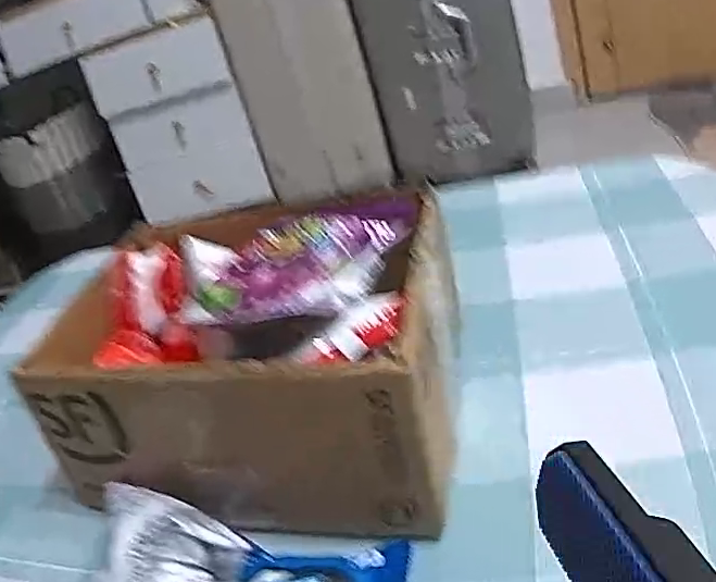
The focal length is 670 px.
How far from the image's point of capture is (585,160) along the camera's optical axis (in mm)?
1823

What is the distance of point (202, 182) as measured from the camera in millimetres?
1860

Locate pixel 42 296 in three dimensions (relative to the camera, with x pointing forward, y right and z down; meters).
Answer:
(0.664, -0.338, 0.008)

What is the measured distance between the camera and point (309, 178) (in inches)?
72.11

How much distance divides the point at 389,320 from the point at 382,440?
0.056 meters

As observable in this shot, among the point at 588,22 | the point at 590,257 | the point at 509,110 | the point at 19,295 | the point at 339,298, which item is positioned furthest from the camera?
the point at 588,22

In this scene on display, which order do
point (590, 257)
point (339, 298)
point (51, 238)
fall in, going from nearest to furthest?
point (339, 298) < point (590, 257) < point (51, 238)

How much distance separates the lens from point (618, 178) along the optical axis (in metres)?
0.592

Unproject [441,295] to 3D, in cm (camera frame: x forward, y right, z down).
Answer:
(36.4, 4.6, 0.3)

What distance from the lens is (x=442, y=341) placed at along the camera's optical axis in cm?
35.9

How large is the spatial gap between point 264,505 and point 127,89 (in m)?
1.625

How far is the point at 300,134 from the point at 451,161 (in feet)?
1.360

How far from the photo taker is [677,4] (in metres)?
2.129

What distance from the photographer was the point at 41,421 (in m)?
0.338

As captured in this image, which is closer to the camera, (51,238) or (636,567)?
(636,567)

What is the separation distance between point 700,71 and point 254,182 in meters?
1.767

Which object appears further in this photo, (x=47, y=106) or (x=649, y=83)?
(x=649, y=83)

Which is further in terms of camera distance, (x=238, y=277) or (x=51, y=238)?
(x=51, y=238)

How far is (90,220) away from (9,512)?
5.549ft

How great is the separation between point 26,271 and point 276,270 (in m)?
1.951

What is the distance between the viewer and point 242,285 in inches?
13.44

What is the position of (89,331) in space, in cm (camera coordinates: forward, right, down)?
(37.5, -15.9, 2.5)

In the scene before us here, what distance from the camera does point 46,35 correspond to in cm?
159.9
